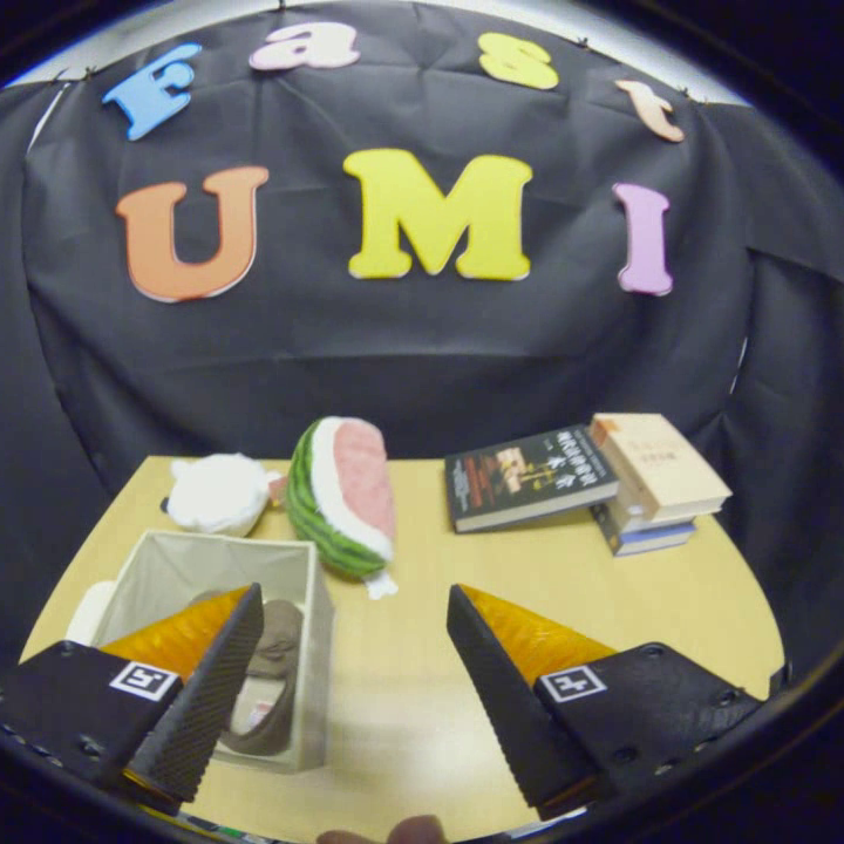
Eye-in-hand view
**Let's figure out how wide the watermelon-slice plush seen at [338, 494] is. Tell me briefly.**
Maybe 0.145 m.

**In this picture, how far from the camera is the storage box seen at [181, 564]? Tell me briefly.**
The storage box seen at [181, 564] sits about 0.376 m away.

